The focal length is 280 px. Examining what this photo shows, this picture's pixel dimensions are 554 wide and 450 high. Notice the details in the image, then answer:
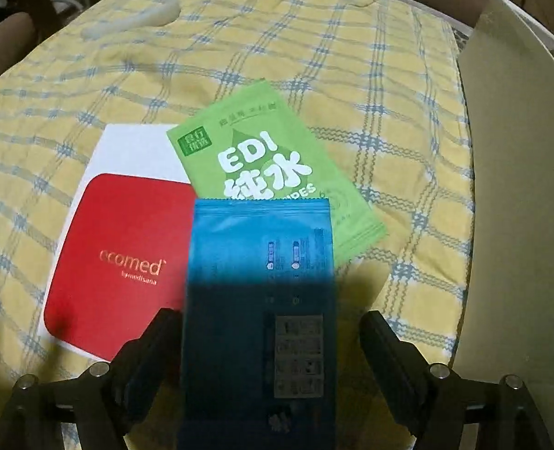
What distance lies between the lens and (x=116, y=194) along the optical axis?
138 mm

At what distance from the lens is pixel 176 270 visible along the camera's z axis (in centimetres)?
12.2

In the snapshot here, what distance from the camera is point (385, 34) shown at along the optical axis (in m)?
0.214

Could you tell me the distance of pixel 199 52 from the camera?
0.176 meters

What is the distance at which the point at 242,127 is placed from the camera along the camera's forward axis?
14.9 centimetres

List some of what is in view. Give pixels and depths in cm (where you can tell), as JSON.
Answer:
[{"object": "white box", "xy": [544, 207]}, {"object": "blue packet", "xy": [259, 253], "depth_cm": 11.7}, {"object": "red card", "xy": [116, 253], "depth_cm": 12.4}, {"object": "white sheet", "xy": [134, 147], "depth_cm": 15.1}, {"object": "green wipes packet", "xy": [263, 152], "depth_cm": 14.3}]

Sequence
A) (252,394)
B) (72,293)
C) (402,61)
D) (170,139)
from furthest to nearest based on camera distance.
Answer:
(402,61) → (170,139) → (72,293) → (252,394)

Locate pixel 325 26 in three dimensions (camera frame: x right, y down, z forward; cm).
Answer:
(4.6, -18.4, 21.2)

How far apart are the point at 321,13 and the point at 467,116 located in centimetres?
16.9

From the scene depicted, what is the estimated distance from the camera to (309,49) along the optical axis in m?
0.193

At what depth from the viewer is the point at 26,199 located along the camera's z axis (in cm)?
13.2

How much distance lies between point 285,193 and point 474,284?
0.106 m

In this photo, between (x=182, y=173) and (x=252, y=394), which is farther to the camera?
(x=182, y=173)

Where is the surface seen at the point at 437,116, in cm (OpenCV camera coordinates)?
(11.4, -7.8, 16.8)

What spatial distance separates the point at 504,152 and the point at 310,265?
0.405ft

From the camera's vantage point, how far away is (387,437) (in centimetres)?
9.4

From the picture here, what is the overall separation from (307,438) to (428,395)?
1.90 inches

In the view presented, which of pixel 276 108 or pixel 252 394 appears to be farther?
pixel 276 108
